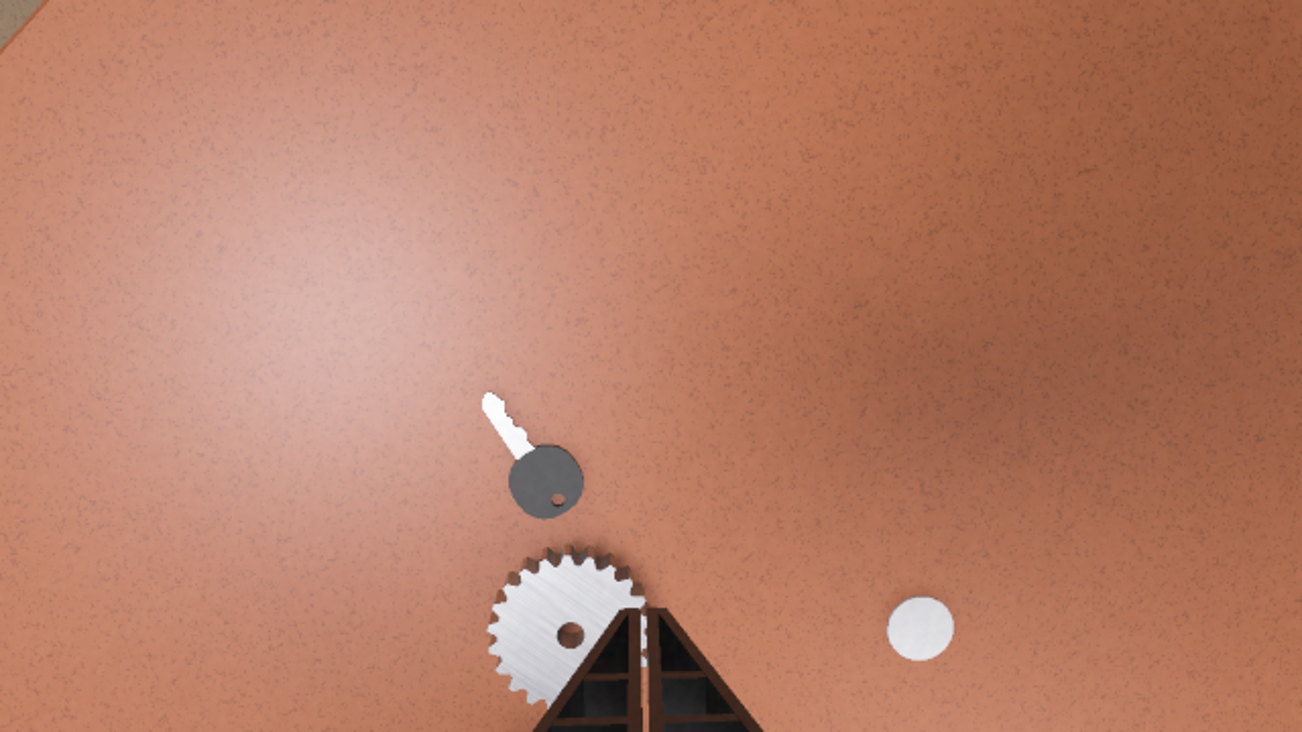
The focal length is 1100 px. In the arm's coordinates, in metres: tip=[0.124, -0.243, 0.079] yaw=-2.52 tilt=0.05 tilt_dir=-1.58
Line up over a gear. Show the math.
Gear: at (556, 604)
Spot straight below the gripper: (626, 444)
Offset right in the picture ~ -0.021 m
Offset up in the picture ~ -0.044 m
Picture right, in the arm's axes = (cos(yaw), sin(yaw)) = (cos(-2.52), sin(-2.52)) = (-0.813, -0.582)
Picture up, in the arm's axes = (-sin(yaw), cos(yaw)) = (0.582, -0.813)
Move = offset right * picture right + offset up * picture up = -0.021 * (-0.813, -0.582) + (-0.044) * (0.582, -0.813) = (-0.009, 0.048) m
Goal = tip + move = (0.124, -0.243) + (-0.009, 0.048) = (0.115, -0.195) m
Length of the move = sqrt((-0.009)**2 + 0.048**2) = 0.049 m
Lined up before the move (within 0.02 m)? 0.049 >= 0.02, so no
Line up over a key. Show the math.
Key: at (536, 468)
Spot straight below the gripper: (626, 444)
Offset right in the picture ~ -0.026 m
Offset up in the picture ~ -0.006 m
Picture right, in the arm's axes = (cos(yaw), sin(yaw)) = (cos(-2.52), sin(-2.52)) = (-0.813, -0.582)
Picture up, in the arm's axes = (-sin(yaw), cos(yaw)) = (0.582, -0.813)
Move = offset right * picture right + offset up * picture up = -0.026 * (-0.813, -0.582) + (-0.006) * (0.582, -0.813) = (0.018, 0.020) m
Goal = tip + move = (0.124, -0.243) + (0.018, 0.020) = (0.142, -0.223) m
Length of the move = sqrt(0.018**2 + 0.020**2) = 0.027 m
Lined up before the move (within 0.02 m)? 0.027 >= 0.02, so no
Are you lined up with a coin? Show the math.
Coin: at (920, 627)
Spot straight below the gripper: (626, 444)
Offset right in the picture ~ 0.088 m
Offset up in the picture ~ -0.059 m
Picture right, in the arm's axes = (cos(yaw), sin(yaw)) = (cos(-2.52), sin(-2.52)) = (-0.813, -0.582)
Picture up, in the arm's axes = (-sin(yaw), cos(yaw)) = (0.582, -0.813)
Move = offset right * picture right + offset up * picture up = 0.088 * (-0.813, -0.582) + (-0.059) * (0.582, -0.813) = (-0.106, -0.003) m
Goal = tip + move = (0.124, -0.243) + (-0.106, -0.003) = (0.018, -0.246) m
Length of the move = sqrt((-0.106)**2 + (-0.003)**2) = 0.106 m
Lined up (within 0.02 m)? 0.106 >= 0.02, so no
